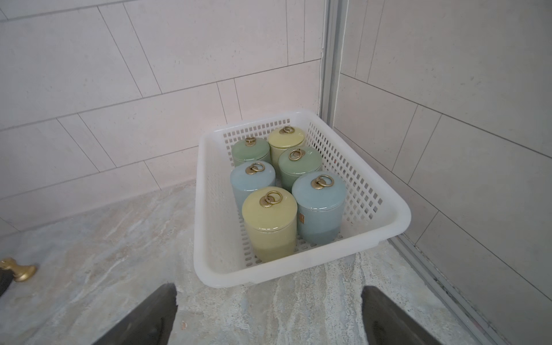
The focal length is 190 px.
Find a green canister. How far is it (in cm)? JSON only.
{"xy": [251, 149], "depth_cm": 39.2}
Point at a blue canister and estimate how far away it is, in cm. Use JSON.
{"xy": [319, 191], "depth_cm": 28.5}
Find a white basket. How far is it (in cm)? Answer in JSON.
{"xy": [376, 213], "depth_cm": 27.9}
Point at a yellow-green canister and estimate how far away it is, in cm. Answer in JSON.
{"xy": [269, 210], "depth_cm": 27.1}
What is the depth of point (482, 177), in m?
0.244
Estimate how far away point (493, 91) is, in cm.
21.4
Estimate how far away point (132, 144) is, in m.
0.441
